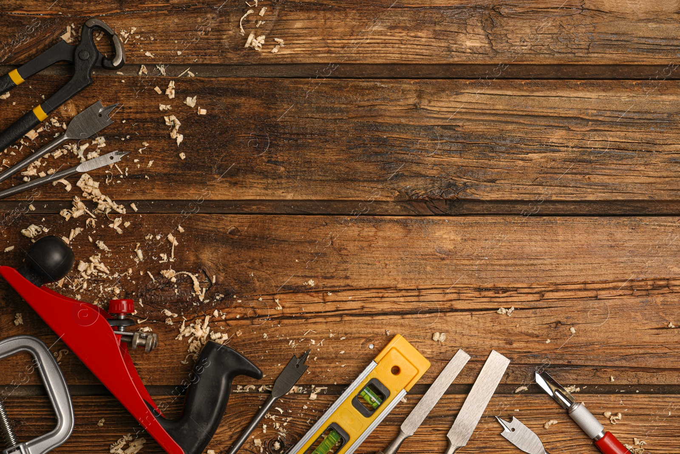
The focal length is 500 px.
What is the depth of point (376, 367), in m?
0.50
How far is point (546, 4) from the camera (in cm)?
53.0
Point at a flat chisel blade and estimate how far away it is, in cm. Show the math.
Position in the image: (434, 392)
Endpoints: (404, 433), (465, 352)
Size in pixels = √((465 − 404)² + (433 − 352)²) = 101 px
Actual size ≈ 10.0 cm
Depth = focal length × actual size / size in pixels = 500 × 10.0 / 101 = 49.5 cm
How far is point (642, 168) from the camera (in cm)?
52.6
